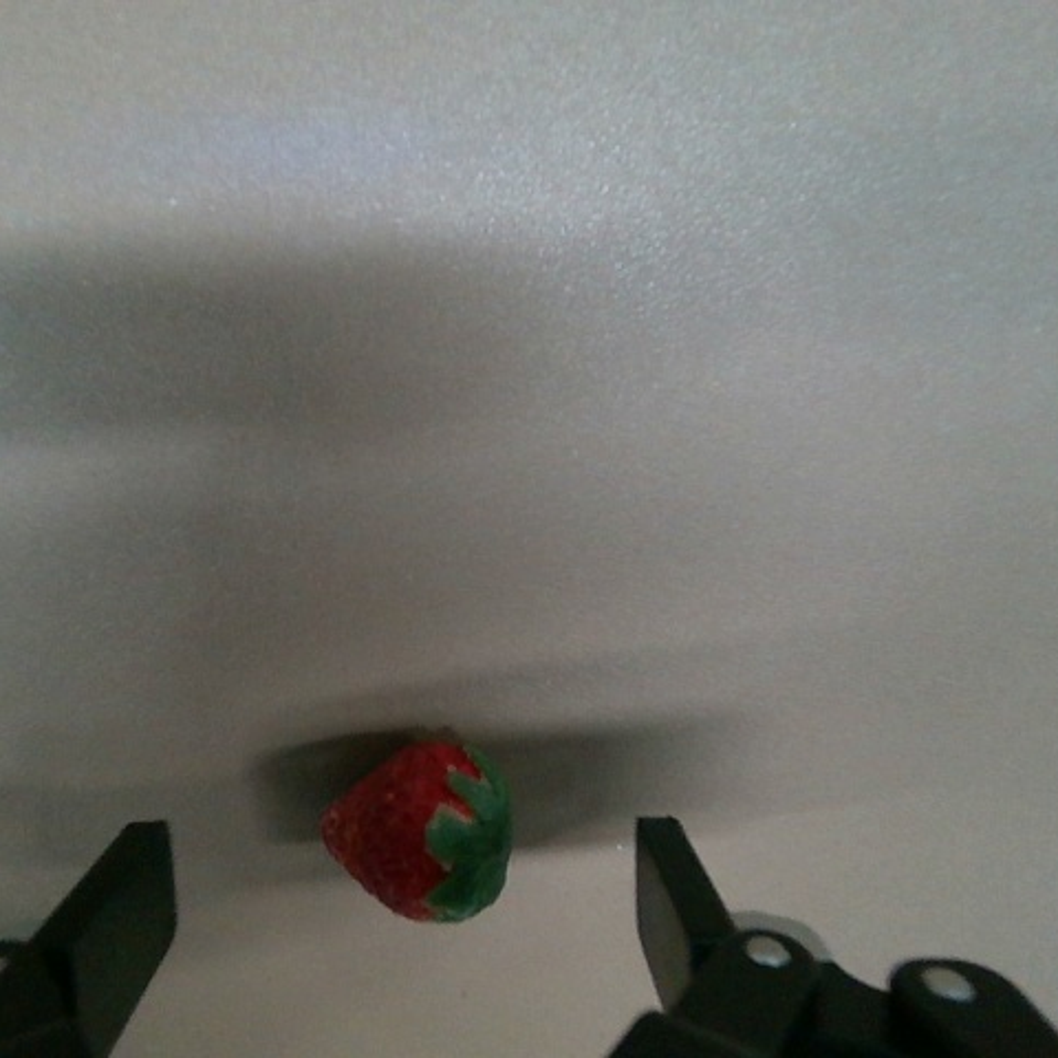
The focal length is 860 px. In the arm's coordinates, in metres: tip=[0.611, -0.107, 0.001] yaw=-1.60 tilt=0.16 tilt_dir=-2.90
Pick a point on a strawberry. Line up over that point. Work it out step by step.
Strawberry: at (417, 829)
Going straight down, the gripper lands at: (405, 842)
Gap right in the image ≈ 0.003 m
Gap up in the image ≈ 0.012 m
Image right, in the arm's axes = (cos(yaw), sin(yaw)) = (cos(-1.60), sin(-1.60)) = (-0.029, -1.000)
Image up, in the arm's axes = (-sin(yaw), cos(yaw)) = (1.000, -0.029)
Move = gap right · image right + gap up · image up = 0.003 · (-0.029, -1.000) + 0.012 · (1.000, -0.029) = (0.012, -0.003) m
Goal = tip + move = (0.611, -0.107) + (0.012, -0.003) = (0.623, -0.110) m
Distance to move = √(0.012² + (-0.003)²) = 0.012 m
Lined up to begin with (within 0.02 m)? 0.012 < 0.02, so yes
